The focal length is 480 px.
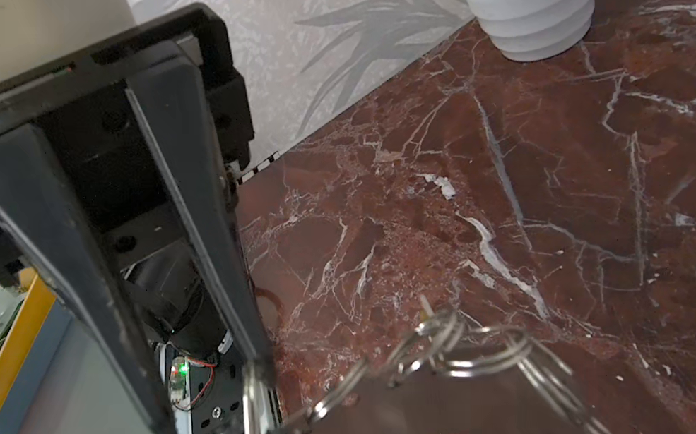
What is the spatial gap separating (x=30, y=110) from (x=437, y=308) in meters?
0.380

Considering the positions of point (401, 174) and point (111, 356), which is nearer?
point (111, 356)

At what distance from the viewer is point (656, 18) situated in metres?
0.533

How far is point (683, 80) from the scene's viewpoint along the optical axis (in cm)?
47.6

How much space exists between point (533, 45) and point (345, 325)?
1.126ft

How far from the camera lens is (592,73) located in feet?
1.722

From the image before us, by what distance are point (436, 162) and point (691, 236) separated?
0.219 m

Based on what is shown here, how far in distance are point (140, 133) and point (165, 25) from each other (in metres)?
0.035

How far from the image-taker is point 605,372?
0.367 m

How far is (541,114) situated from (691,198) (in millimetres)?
149

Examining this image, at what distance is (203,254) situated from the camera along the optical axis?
0.109 metres

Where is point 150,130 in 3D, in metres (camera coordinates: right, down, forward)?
(-0.053, -0.021, 0.118)

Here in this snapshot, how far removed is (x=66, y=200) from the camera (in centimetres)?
10.6

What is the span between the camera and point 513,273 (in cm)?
43.4

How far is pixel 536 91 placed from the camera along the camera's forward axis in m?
0.545

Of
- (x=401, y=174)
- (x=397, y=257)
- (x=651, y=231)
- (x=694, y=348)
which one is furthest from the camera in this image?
(x=401, y=174)

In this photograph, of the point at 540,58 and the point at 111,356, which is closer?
the point at 111,356

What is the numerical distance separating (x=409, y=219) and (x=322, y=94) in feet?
1.060

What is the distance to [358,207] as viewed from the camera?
1.832 feet

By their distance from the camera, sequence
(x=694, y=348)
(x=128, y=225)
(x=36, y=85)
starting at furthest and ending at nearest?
(x=694, y=348)
(x=128, y=225)
(x=36, y=85)

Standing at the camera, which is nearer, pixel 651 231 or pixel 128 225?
pixel 128 225

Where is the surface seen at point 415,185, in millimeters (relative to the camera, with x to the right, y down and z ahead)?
(67, -33, 540)

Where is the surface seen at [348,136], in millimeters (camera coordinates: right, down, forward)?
(-5, -102, 646)
